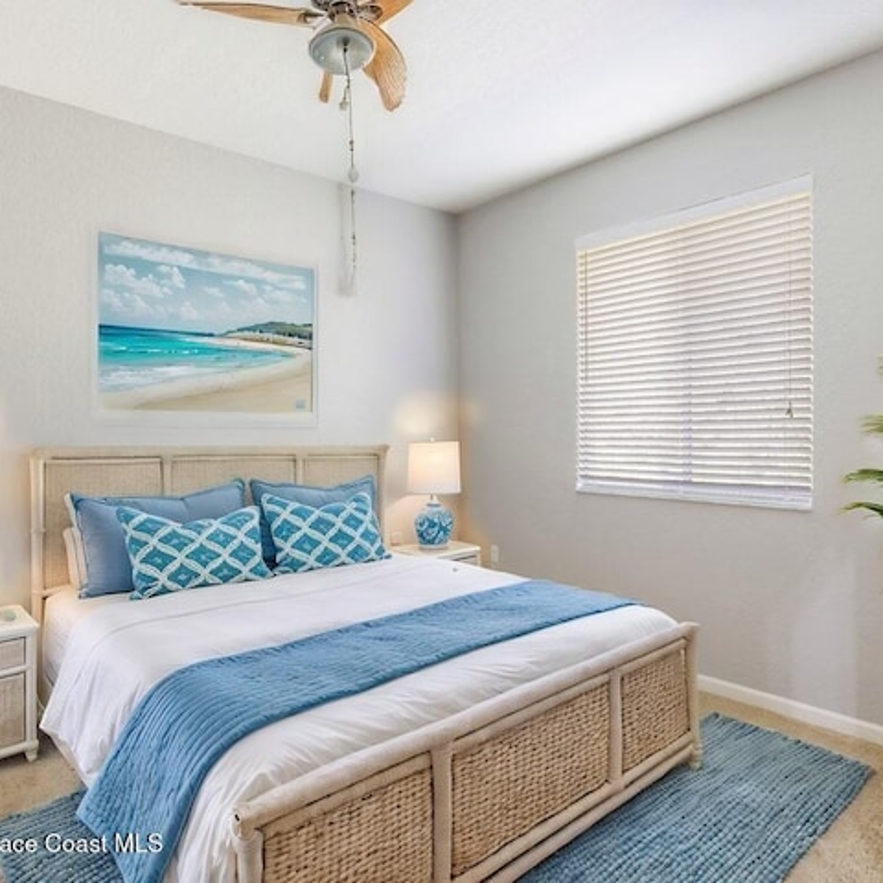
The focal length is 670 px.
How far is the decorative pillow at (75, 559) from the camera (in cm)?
296.3
